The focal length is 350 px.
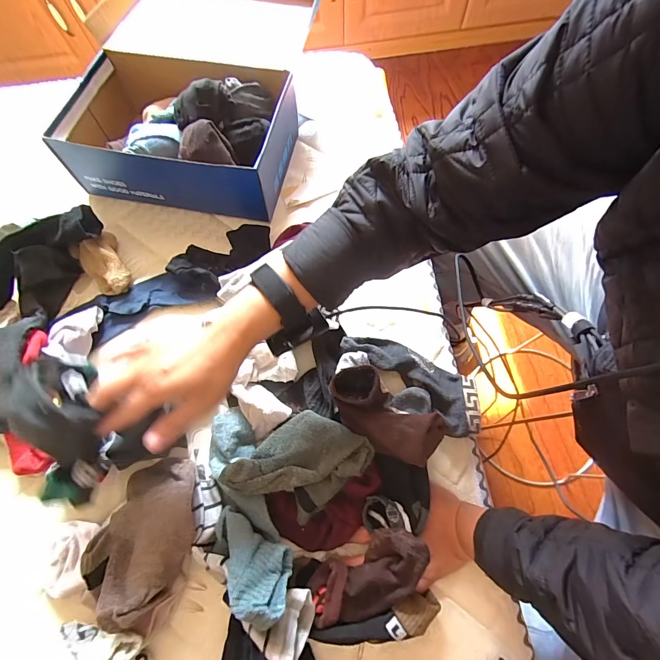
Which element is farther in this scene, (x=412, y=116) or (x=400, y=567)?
(x=412, y=116)

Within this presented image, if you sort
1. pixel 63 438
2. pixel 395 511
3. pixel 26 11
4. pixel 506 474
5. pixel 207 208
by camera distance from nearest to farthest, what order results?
1. pixel 63 438
2. pixel 395 511
3. pixel 207 208
4. pixel 506 474
5. pixel 26 11

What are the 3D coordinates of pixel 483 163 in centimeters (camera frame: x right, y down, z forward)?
(10.6, -11.5, 24.5)

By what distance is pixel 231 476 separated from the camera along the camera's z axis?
14.81 inches

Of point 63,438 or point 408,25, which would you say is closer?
point 63,438

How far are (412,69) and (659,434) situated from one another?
1.549m

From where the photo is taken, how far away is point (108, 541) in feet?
1.202

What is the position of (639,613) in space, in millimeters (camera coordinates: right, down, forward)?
(198, 181, 225)

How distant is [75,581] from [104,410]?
212mm

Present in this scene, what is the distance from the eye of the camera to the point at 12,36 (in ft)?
3.628

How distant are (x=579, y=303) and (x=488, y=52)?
1.377 metres

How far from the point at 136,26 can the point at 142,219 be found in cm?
43.4

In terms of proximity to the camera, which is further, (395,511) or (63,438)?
(395,511)

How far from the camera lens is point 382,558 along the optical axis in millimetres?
368

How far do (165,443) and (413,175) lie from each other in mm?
317

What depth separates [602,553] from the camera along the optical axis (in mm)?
262

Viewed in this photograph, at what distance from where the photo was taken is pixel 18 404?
300 mm

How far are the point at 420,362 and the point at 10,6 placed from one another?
62.03 inches

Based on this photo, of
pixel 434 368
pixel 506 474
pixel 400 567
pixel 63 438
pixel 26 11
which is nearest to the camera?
pixel 63 438

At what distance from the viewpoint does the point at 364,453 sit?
39.9cm

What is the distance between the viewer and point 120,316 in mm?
495

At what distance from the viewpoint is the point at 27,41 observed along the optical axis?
112.6 centimetres

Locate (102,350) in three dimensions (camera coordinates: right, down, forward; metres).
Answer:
(-0.311, 0.028, 0.482)
